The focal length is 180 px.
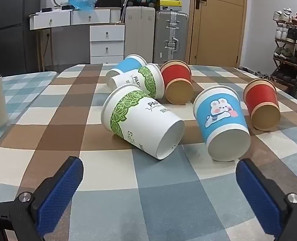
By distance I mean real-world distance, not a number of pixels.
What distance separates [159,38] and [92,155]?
1.849 m

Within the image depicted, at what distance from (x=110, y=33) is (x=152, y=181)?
73.51 inches

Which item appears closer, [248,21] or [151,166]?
[151,166]

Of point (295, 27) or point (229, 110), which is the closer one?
point (229, 110)

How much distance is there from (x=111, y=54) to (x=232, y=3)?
2.277 meters

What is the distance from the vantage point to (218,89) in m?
0.257

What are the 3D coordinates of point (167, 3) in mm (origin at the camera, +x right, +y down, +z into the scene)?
(197, -1340, 1796)

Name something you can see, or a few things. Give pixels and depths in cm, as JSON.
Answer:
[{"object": "checked tablecloth", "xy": [151, 204], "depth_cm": 17.3}, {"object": "blue rabbit cup", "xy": [220, 123], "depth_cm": 21.3}, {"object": "red cup", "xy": [262, 104], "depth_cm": 27.9}]

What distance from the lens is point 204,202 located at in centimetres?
17.4

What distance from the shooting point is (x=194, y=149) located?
0.254m

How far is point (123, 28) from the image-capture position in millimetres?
1738

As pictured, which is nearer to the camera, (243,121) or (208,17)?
(243,121)

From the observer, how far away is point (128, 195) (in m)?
0.182

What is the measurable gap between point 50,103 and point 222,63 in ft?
10.146

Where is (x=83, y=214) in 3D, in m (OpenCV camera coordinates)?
(-0.065, 0.092, 0.155)

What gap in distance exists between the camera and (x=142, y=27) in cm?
175.1

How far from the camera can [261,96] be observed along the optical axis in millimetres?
295

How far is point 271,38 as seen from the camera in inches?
84.17
